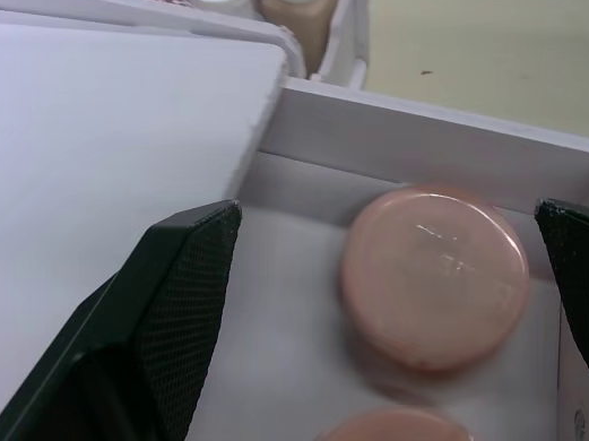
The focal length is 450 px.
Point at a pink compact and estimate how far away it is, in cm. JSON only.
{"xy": [434, 270], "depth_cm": 12.5}
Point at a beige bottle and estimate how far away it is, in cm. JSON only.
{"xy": [301, 0], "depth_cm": 20.9}
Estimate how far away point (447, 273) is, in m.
0.124
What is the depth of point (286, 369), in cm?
12.0
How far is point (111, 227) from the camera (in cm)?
9.9
